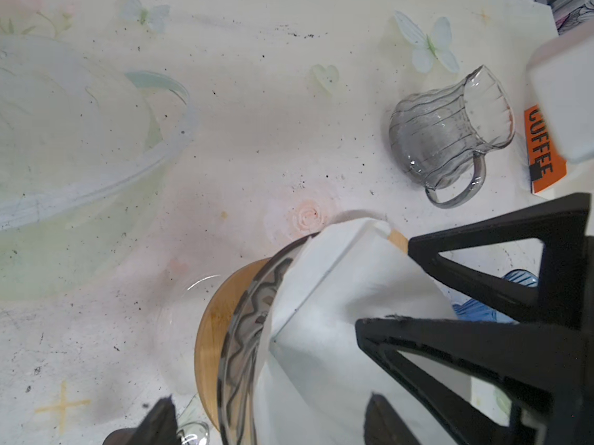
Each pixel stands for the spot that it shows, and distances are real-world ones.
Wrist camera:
Q1. Straight-line distance, the spot at (281, 149) to the spot at (199, 101)? Round it.
A1. 9 centimetres

Q2. Depth check: which is nearer the camera, the spot at (79, 371) or the spot at (199, 101)?
A2. The spot at (79, 371) is closer to the camera.

Q3. the depth at the spot at (76, 150)? Round it.
A3. 27 centimetres or so.

Q4. Tell me how far it is between the spot at (76, 150) and the spot at (359, 168). Round it.
A4. Roughly 28 centimetres.

Q5. If you measured from the camera, would the spot at (281, 149) or the spot at (133, 303) be closer?
A5. Should be the spot at (133, 303).

Q6. For my depth test, please say which of the spot at (359, 168) and the spot at (507, 37) is the farther object.
A6. The spot at (507, 37) is more distant.

